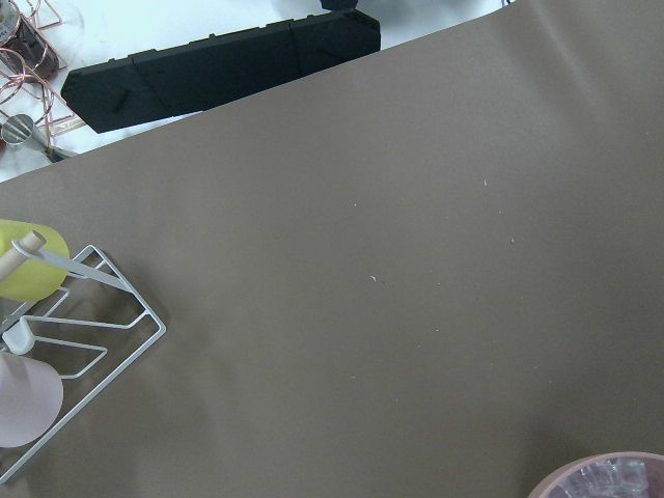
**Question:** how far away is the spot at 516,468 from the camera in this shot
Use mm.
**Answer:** 462 millimetres

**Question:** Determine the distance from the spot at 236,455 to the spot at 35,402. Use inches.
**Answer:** 7.4 inches

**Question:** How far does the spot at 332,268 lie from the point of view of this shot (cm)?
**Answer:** 52.4 centimetres

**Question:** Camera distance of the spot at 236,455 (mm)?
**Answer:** 481 millimetres

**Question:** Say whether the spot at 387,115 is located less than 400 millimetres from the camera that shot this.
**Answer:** no

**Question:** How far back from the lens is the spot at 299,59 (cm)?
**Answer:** 59.7 centimetres

